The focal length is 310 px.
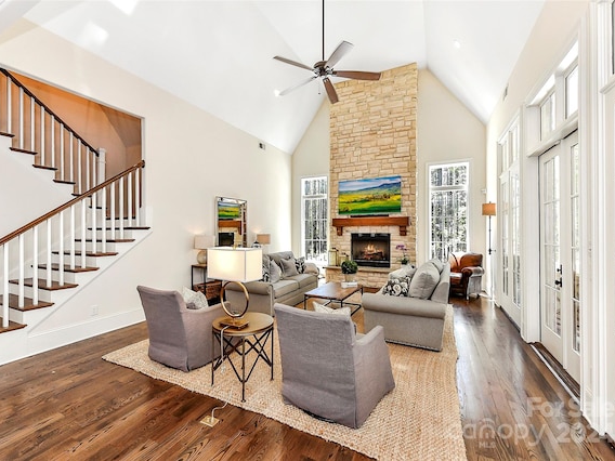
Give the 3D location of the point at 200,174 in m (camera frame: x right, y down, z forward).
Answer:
(-1.99, -1.03, 5.69)

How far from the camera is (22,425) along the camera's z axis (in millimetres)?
2097

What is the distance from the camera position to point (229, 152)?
21.1 feet

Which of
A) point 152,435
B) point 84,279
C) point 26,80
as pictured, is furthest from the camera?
point 26,80

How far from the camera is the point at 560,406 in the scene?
2.47 m

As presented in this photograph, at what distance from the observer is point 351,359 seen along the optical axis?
2058 mm

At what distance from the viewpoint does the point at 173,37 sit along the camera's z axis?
451 cm

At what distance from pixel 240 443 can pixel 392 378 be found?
1.31 metres

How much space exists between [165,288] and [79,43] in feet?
11.7

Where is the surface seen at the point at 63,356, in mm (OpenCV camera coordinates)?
(-2634, 1359, 3225)

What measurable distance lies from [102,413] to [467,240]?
714cm

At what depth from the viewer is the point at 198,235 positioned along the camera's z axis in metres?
5.57

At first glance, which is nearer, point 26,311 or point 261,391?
point 261,391

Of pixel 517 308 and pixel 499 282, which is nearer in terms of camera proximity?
pixel 517 308

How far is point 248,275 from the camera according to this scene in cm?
245

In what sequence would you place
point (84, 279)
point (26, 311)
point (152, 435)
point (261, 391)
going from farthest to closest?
point (84, 279) > point (26, 311) > point (261, 391) > point (152, 435)

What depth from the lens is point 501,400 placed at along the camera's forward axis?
8.31ft

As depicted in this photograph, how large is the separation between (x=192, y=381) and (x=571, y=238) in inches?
144

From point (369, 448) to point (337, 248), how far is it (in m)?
5.87

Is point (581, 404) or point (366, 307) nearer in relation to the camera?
point (581, 404)

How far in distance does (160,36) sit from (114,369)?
4.39 metres

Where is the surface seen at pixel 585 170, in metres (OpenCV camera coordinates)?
(1.96, -0.42, 2.31)

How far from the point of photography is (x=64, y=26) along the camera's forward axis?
360cm
